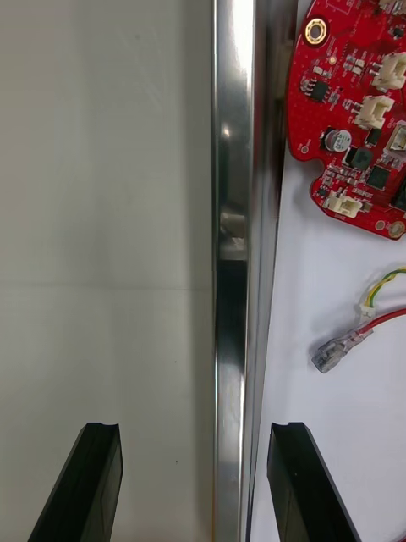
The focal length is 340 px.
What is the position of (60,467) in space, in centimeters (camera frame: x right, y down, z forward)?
(-7.1, 10.3, 17.3)

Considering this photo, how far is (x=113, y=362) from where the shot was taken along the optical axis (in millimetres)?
150

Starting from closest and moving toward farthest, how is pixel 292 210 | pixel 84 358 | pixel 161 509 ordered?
pixel 292 210
pixel 84 358
pixel 161 509

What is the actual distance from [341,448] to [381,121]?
0.467ft

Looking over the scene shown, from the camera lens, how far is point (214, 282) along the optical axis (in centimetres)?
10.1

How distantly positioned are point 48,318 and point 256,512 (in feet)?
0.48

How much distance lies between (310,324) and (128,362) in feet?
0.26

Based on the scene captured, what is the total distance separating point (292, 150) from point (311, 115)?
1.1cm

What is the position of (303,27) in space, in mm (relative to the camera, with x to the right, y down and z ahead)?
(30, -67, 91)

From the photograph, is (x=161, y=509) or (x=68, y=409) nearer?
(x=68, y=409)

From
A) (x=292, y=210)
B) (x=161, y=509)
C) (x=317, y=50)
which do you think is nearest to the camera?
(x=317, y=50)

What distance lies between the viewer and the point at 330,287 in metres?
0.13

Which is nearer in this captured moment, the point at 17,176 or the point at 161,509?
the point at 17,176

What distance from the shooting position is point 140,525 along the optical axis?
0.18m

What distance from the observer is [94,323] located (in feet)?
0.47

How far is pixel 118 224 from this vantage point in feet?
0.42

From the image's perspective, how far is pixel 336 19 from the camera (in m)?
0.09

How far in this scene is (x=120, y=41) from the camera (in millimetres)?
109

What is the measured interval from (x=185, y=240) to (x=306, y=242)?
46mm

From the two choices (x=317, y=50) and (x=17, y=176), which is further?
(x=17, y=176)

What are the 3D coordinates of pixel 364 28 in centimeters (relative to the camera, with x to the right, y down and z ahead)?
(4.7, -6.7, 9.1)

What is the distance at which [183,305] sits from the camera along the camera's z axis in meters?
0.14

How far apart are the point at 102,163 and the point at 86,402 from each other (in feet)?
0.36
